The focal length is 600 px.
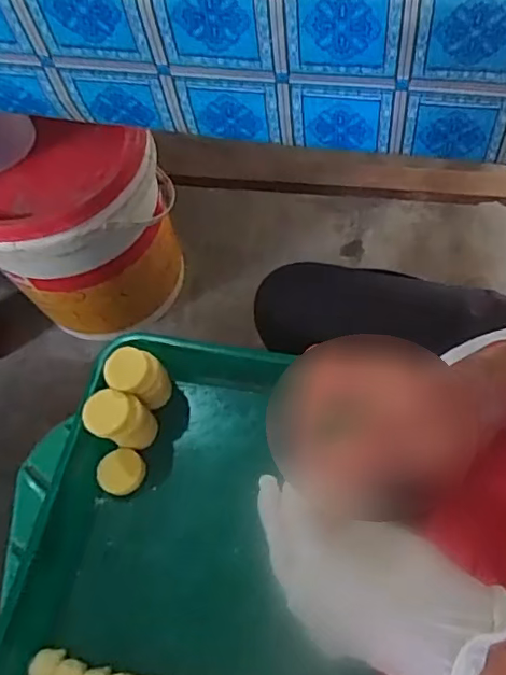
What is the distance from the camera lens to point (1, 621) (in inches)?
20.48

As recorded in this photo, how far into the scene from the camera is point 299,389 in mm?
367

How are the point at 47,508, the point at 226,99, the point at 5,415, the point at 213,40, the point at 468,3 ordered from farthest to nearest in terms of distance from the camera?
1. the point at 5,415
2. the point at 47,508
3. the point at 226,99
4. the point at 213,40
5. the point at 468,3

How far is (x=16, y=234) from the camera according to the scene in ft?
2.64

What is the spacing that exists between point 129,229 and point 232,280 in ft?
1.05

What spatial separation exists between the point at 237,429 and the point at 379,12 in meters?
0.37

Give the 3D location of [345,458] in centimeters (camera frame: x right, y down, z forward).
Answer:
(5.7, 6.9, 36.0)

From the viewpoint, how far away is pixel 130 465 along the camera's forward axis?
55.5cm

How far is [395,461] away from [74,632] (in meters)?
0.30

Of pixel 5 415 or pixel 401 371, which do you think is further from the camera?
pixel 5 415

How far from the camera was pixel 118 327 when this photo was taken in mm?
1119

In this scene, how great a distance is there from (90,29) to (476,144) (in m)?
0.32

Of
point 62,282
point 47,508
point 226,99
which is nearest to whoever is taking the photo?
point 226,99

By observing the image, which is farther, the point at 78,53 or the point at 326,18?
the point at 78,53

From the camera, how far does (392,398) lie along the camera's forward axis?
0.36 metres

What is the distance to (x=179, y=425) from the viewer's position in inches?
22.61

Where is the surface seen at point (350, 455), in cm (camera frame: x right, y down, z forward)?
(6.1, 6.8, 36.0)

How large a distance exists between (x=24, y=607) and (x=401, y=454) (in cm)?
33.7

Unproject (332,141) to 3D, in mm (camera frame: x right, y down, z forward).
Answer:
(71, -173, 502)

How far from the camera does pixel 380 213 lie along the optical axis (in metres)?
1.15

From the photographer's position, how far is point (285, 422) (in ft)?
1.22

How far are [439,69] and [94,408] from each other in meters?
0.38

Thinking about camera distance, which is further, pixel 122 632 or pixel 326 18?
pixel 122 632
